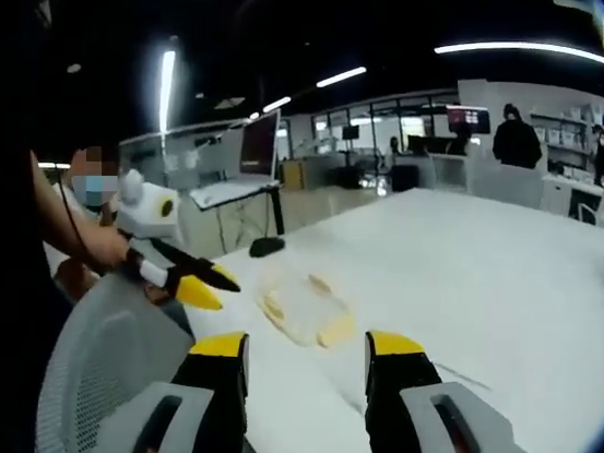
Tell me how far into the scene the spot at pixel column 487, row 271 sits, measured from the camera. It's 36.8 cm away.
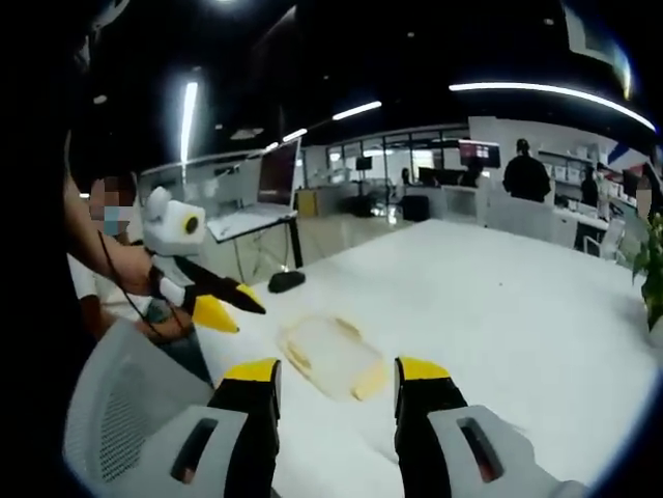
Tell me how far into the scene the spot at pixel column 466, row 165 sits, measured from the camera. It's 245.8 cm away.
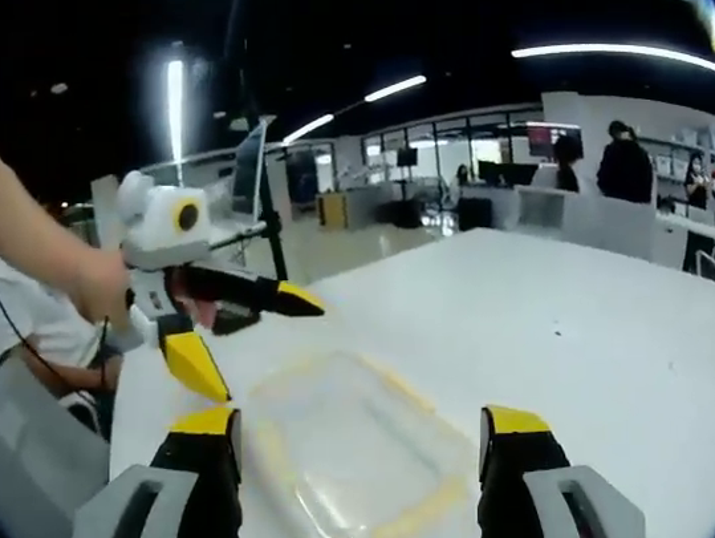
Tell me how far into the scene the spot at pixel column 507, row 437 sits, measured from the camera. It's 7.5 cm away.
